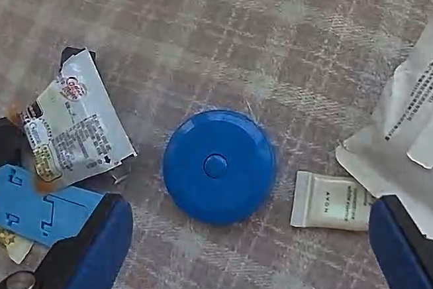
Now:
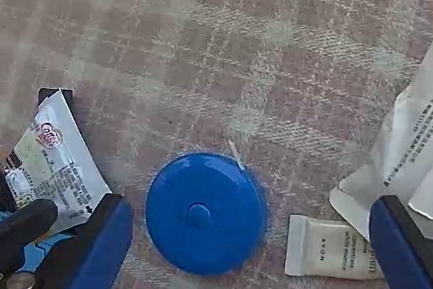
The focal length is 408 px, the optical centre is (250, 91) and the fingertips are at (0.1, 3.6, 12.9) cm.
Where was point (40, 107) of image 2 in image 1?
[65, 63]
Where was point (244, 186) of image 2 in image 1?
[258, 141]
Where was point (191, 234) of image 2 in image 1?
[206, 184]
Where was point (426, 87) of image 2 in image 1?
[420, 62]
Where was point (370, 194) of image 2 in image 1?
[371, 153]
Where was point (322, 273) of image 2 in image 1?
[324, 225]
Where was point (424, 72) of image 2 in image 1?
[418, 52]
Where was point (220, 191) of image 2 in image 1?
[236, 144]
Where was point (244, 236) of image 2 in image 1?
[254, 189]
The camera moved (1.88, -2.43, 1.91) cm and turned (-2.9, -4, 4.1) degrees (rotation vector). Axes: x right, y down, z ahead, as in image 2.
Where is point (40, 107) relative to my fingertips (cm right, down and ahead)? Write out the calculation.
In image 1: (65, 63)
Lens distortion: too large to triangulate
Estimated depth ≈ 17.0 cm
Right of the camera ≈ -9.6 cm
Down from the camera ≈ 0.7 cm
Offset = (right, down, depth) - fingertips = (-9.6, 0.7, 17.0) - (0.1, 3.6, 12.9) = (-9.7, -2.9, 4.1) cm
Would closing now pinch that exact spot? no
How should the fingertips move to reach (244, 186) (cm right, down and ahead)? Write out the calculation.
In image 1: (258, 141)
Lens distortion: small
With the camera's turn undone = (258, 141) rotated by (2.9, 4, -4.1) degrees = (289, 119)
Disparity in y = 119 - 186 = -67 px
Pixels from centre = 119 - 91 = 28 px
Depth = (focal length * move down - pixels from centre * move ahead) / disparity = (408 * (-2.43) - 28 * 1.91) / (-67) = (-991.44 - 53.48) / (-67) = -1044.92 / (-67) = 15.6 cm
Right of the camera = (x - centre x) * depth / focal length = (244 - 250) * 15.6 / 408 = -0.2 cm
Down from the camera = (y - centre y) * depth / focal length = (186 - 91) * 15.6 / 408 = 3.6 cm
Offset = (right, down, depth) - fingertips = (-0.2, 3.6, 15.6) - (0.1, 3.6, 12.9) = (-0.3, 0.0, 2.7) cm
Would closing now pinch that exact spot? no
